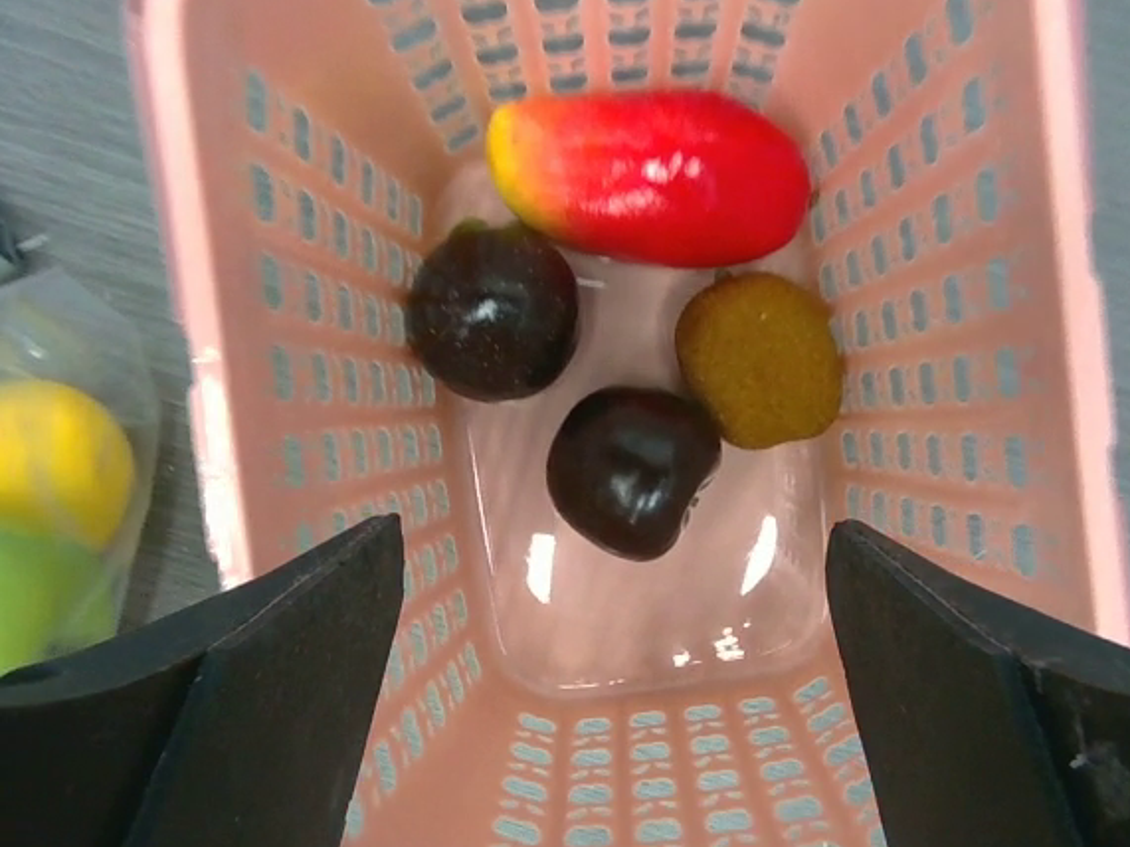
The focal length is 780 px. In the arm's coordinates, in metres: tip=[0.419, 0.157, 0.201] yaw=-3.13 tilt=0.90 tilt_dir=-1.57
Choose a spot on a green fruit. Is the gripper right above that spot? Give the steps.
Green fruit: pixel (50, 576)
Where the gripper would land: (610, 503)
Error right in the picture: about -0.181 m
Error up in the picture: about -0.023 m
Picture right, in the arm's axes = (cos(yaw), sin(yaw)) = (cos(-3.13), sin(-3.13)) = (-1.000, -0.012)
Picture up, in the arm's axes = (-sin(yaw), cos(yaw)) = (0.012, -1.000)
Move = error right * picture right + error up * picture up = -0.181 * (-1.000, -0.012) + (-0.023) * (0.012, -1.000) = (0.181, 0.025) m
Goal = tip + move = (0.419, 0.157) + (0.181, 0.025) = (0.600, 0.182) m
Distance to move = sqrt(0.181^2 + 0.025^2) = 0.183 m
Lined up (within 0.02 m)? 0.183 >= 0.02, so no
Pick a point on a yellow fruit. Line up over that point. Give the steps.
Yellow fruit: pixel (68, 468)
Where the gripper would land: (610, 503)
Error right in the picture: about -0.193 m
Error up in the picture: about 0.013 m
Picture right, in the arm's axes = (cos(yaw), sin(yaw)) = (cos(-3.13), sin(-3.13)) = (-1.000, -0.012)
Picture up, in the arm's axes = (-sin(yaw), cos(yaw)) = (0.012, -1.000)
Move = error right * picture right + error up * picture up = -0.193 * (-1.000, -0.012) + 0.013 * (0.012, -1.000) = (0.193, -0.011) m
Goal = tip + move = (0.419, 0.157) + (0.193, -0.011) = (0.612, 0.146) m
Distance to move = sqrt(0.193^2 + (-0.011)^2) = 0.193 m
Lined up before moving (within 0.02 m)? 0.193 >= 0.02, so no
